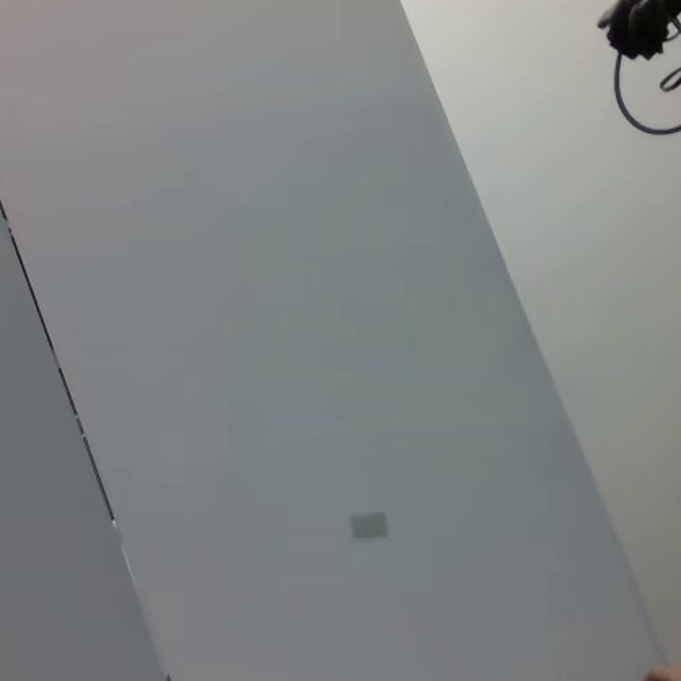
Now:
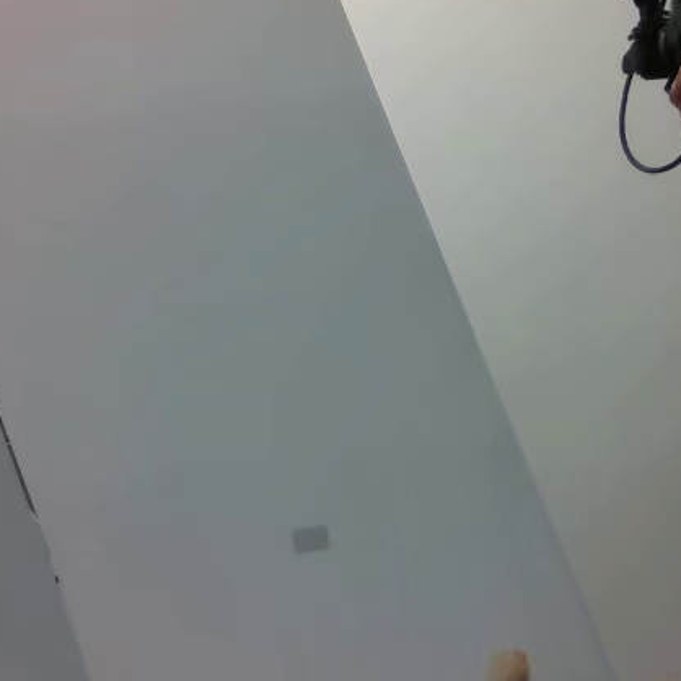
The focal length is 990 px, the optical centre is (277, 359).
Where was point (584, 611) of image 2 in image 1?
[638, 604]
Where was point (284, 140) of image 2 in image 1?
[344, 141]
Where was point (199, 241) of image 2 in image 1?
[261, 239]
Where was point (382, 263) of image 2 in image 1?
[439, 259]
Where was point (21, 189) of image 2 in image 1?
[94, 189]
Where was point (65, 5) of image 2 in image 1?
[136, 12]
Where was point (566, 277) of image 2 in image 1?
[625, 275]
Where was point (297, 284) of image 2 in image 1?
[356, 280]
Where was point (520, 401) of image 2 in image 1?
[578, 398]
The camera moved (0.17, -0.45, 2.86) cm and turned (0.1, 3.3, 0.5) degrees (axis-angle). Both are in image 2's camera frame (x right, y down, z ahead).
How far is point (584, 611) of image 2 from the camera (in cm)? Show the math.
Same point in image 1: (638, 604)
Lens distortion: small
Corrected for the turn = (638, 604) rotated by (-0.1, -3.3, -0.5) degrees = (577, 598)
Shift in y = 598 - 611 = -13 px
Pixels from centre = 598 - 359 = 239 px
Depth = (focal length * move down - pixels from centre * move ahead) / shift = (990 * (-0.45) - 239 * 2.86) / (-13) = (-445.5 - 683.54) / (-13) = -1129.04 / (-13) = 86.8 cm
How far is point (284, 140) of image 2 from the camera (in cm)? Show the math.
Same point in image 1: (344, 141)
Lens distortion: small
Corrected for the turn = (344, 141) rotated by (-0.1, -3.3, -0.5) degrees = (285, 143)
Shift in y = 143 - 140 = 3 px, too small to triangulate
Depth by eye ≈ 86.4 cm
